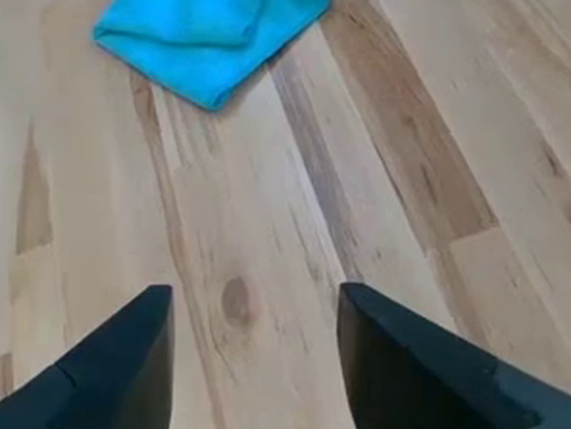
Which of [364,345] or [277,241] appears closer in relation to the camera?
[364,345]

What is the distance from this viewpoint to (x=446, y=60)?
420mm

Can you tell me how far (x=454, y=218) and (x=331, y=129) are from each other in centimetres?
9.9

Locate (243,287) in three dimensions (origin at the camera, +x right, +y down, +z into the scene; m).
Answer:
(-0.027, 0.044, 0.381)

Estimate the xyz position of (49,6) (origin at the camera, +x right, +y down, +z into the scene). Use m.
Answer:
(-0.219, -0.193, 0.550)

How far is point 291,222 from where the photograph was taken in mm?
393

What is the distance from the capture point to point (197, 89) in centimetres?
44.8

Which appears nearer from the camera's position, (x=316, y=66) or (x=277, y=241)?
(x=277, y=241)

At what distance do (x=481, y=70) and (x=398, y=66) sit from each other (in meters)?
0.051

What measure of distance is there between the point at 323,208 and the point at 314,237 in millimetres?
20

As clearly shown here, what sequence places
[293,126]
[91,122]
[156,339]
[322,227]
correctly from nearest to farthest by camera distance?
[156,339] → [322,227] → [293,126] → [91,122]

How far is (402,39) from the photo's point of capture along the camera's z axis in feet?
1.429

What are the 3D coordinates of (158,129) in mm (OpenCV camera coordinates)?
(-94, -62, 451)

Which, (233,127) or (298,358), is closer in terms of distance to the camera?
(298,358)

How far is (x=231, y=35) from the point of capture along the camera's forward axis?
0.458 metres

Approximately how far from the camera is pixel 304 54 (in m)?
0.449

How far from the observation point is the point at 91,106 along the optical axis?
0.479 meters

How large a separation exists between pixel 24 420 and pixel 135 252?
359 millimetres

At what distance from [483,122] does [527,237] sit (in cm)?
7.8

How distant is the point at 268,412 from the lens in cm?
34.5

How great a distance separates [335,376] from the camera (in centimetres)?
34.6

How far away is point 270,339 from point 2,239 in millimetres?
221

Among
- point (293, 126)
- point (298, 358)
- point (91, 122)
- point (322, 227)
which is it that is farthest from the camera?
point (91, 122)
